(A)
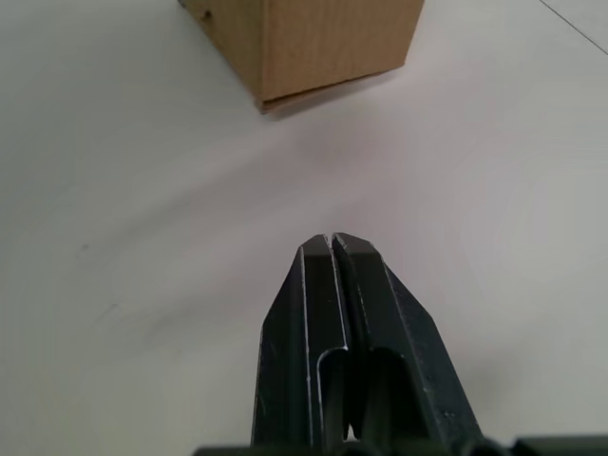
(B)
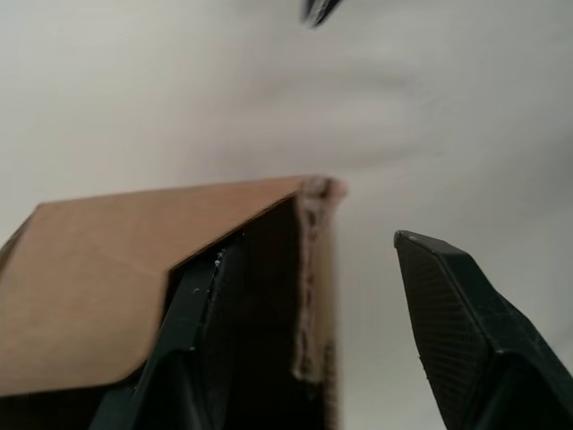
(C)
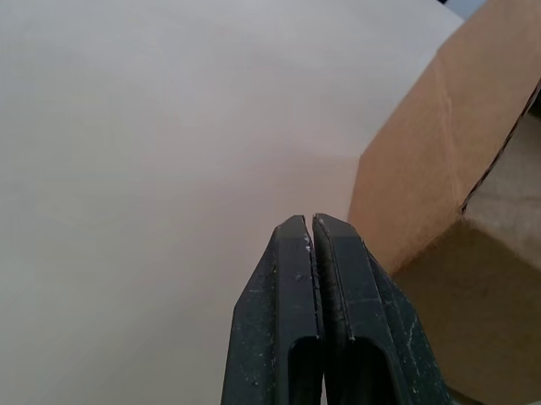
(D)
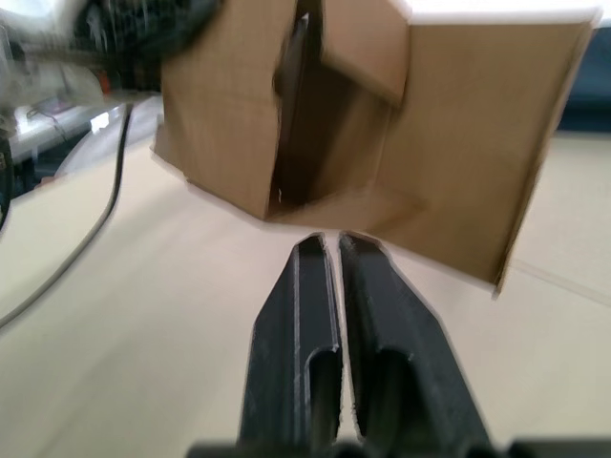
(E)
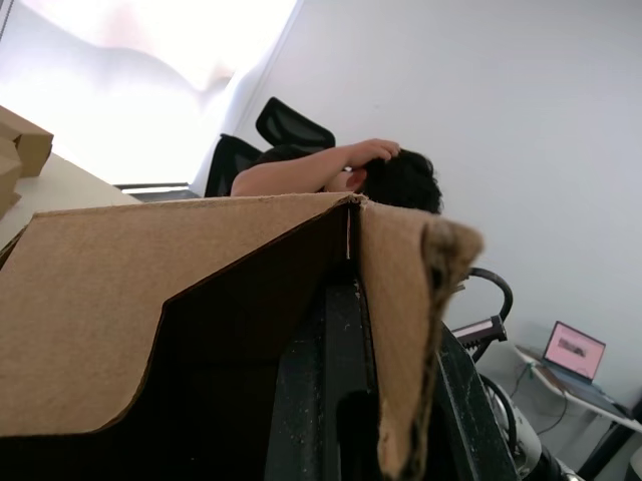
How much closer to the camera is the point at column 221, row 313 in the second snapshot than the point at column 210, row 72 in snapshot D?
60mm
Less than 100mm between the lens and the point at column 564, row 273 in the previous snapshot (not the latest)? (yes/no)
No
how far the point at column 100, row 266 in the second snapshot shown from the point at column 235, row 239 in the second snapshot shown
29mm
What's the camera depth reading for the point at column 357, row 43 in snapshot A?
155mm
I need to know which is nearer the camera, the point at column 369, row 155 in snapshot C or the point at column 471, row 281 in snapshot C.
The point at column 471, row 281 in snapshot C
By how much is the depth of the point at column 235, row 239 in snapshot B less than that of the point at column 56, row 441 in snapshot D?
151mm
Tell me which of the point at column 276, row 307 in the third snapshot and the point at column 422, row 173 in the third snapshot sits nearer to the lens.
The point at column 276, row 307 in the third snapshot
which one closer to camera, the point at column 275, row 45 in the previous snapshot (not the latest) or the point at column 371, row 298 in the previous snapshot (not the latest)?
The point at column 371, row 298 in the previous snapshot (not the latest)
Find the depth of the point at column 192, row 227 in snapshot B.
76mm
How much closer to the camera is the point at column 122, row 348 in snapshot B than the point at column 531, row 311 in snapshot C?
20mm
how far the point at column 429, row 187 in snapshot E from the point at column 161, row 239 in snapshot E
894mm
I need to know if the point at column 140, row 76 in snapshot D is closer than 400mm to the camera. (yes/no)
Yes
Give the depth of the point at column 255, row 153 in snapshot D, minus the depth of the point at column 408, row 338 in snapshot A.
59mm
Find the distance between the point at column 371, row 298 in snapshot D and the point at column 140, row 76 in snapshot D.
138mm
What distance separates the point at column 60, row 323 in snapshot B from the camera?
70mm
